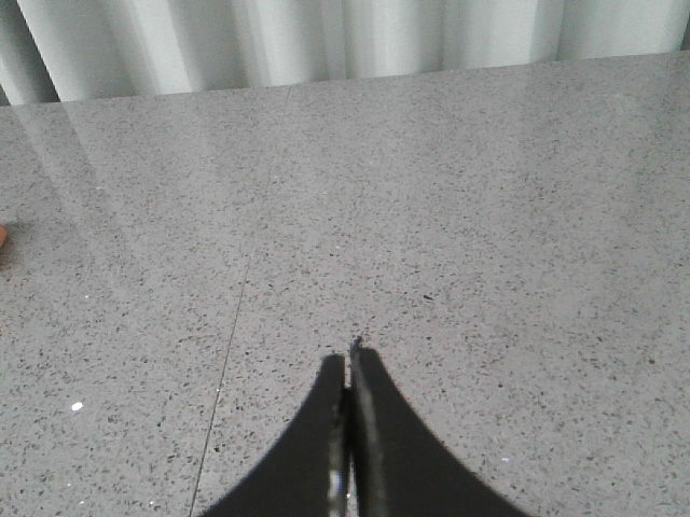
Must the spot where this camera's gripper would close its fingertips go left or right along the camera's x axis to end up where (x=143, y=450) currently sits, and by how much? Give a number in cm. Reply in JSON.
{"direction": "left", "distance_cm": 10.6}

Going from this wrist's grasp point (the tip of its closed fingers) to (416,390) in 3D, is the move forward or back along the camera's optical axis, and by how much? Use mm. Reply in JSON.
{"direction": "forward", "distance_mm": 173}

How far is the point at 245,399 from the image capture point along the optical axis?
0.972 ft

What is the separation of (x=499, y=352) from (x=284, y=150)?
29.3 centimetres

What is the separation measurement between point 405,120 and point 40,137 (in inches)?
15.41

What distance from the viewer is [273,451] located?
7.7cm

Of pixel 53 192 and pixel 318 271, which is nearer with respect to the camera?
pixel 318 271

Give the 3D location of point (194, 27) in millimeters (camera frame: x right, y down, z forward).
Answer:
(-161, -240, 586)

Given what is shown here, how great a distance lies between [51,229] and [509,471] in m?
0.387

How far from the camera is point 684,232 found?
0.370 metres

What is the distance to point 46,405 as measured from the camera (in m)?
0.305

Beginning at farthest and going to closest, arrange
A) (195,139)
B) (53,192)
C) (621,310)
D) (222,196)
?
(195,139) → (53,192) → (222,196) → (621,310)

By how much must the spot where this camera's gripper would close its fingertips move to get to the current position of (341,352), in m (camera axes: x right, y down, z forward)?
(-0.003, 0.031, 0.198)

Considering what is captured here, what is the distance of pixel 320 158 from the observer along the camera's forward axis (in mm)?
490

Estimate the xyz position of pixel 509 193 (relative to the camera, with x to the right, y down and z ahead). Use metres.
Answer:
(0.133, -0.042, 0.423)

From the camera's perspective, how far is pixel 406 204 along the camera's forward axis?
424 mm

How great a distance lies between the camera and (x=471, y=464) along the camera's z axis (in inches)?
10.09

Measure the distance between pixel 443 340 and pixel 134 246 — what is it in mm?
248

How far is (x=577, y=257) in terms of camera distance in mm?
359

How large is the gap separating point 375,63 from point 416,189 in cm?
25.0

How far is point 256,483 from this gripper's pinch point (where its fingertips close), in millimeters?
50

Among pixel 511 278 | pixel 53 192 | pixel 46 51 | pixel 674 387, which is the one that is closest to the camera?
pixel 674 387

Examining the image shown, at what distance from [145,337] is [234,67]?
1.341ft

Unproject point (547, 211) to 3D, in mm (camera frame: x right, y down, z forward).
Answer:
(154, -26, 400)

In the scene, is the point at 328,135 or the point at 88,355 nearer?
the point at 88,355

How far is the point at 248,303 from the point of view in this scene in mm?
353

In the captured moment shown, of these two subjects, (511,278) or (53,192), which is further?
(53,192)
